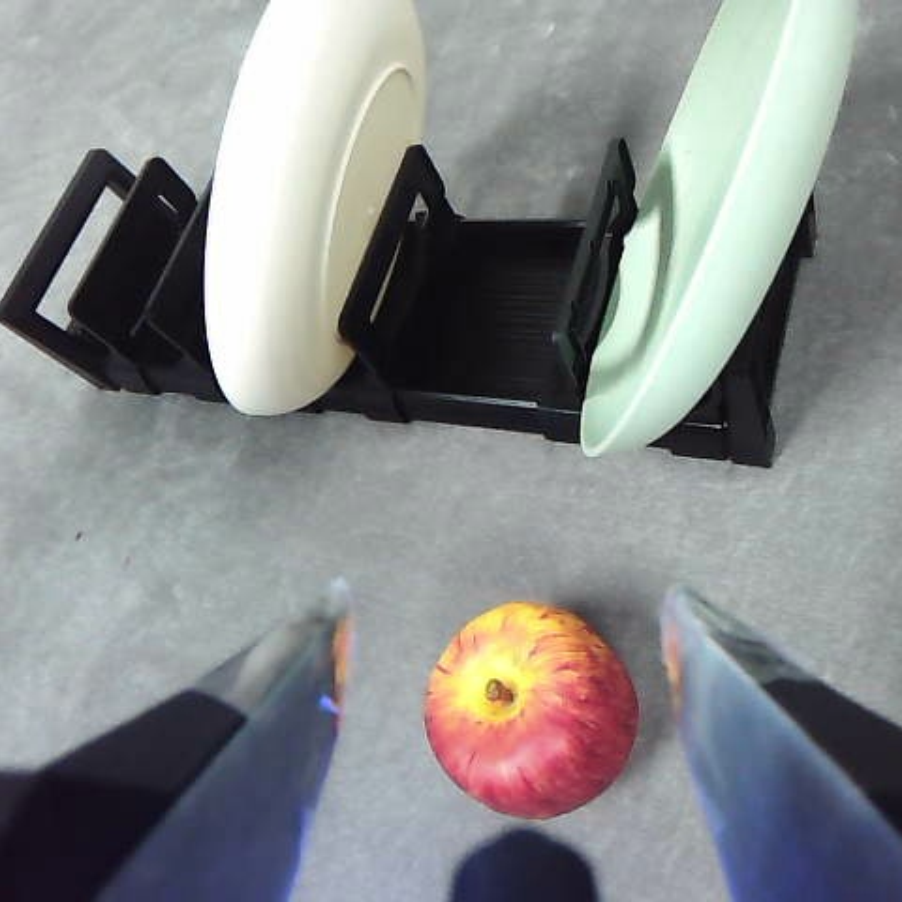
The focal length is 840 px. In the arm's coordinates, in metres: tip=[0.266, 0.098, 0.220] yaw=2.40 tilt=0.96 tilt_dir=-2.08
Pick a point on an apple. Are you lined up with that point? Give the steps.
Apple: at (532, 707)
Spot straight below the gripper: (690, 814)
Gap right in the picture ≈ -0.039 m
Gap up in the picture ≈ 0.025 m
Picture right, in the arm's axes = (cos(yaw), sin(yaw)) = (cos(2.40), sin(2.40)) = (-0.737, 0.675)
Picture up, in the arm's axes = (-sin(yaw), cos(yaw)) = (-0.675, -0.737)
Move = gap right * picture right + gap up * picture up = -0.039 * (-0.737, 0.675) + 0.025 * (-0.675, -0.737) = (0.012, -0.045) m
Goal = tip + move = (0.266, 0.098) + (0.012, -0.045) = (0.278, 0.053) m
Distance to move = sqrt(0.012^2 + (-0.045)^2) = 0.047 m
Lined up (within 0.02 m)? 0.047 >= 0.02, so no
